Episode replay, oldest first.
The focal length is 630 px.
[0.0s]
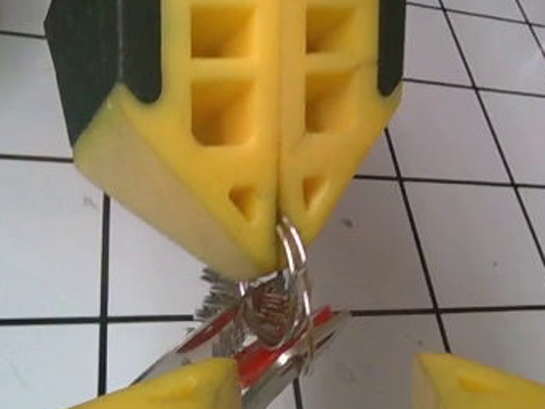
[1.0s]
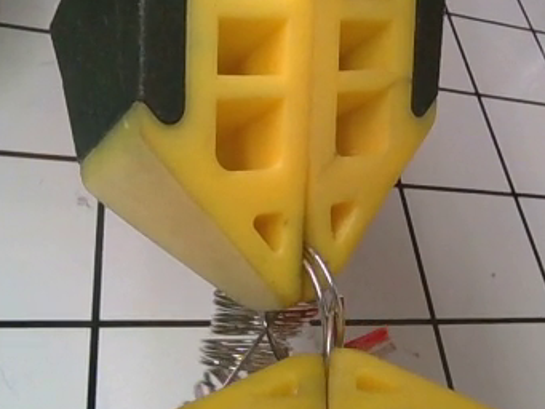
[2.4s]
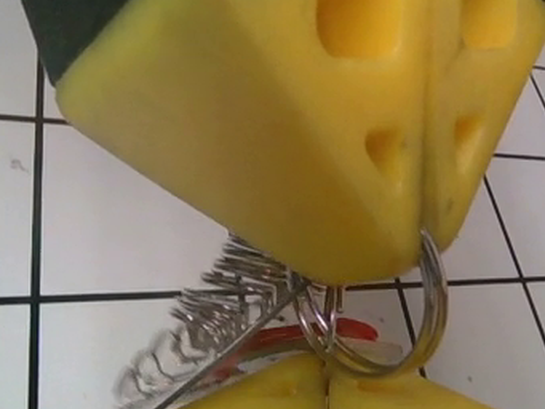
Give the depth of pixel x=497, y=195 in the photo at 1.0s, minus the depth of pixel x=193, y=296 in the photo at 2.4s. 15 centimetres.
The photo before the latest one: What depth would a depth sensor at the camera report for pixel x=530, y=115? 53 centimetres.
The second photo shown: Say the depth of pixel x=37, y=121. 38 centimetres.
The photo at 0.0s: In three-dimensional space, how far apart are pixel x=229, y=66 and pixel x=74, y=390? 26 centimetres.
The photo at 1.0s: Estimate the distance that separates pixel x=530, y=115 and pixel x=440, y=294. 22 centimetres.
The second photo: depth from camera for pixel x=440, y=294 40 centimetres.
